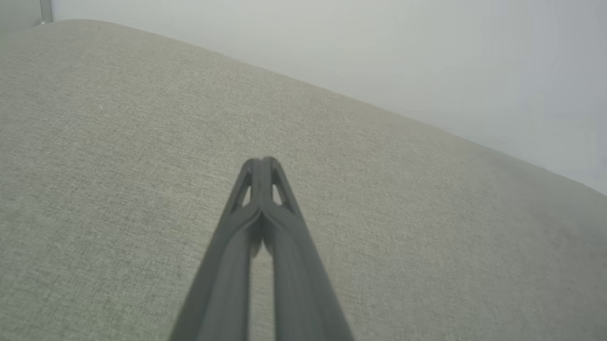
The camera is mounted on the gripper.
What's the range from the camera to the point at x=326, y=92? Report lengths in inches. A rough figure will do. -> 19 inches.
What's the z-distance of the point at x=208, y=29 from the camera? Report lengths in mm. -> 612 millimetres.
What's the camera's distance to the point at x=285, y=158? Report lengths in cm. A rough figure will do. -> 29 centimetres.
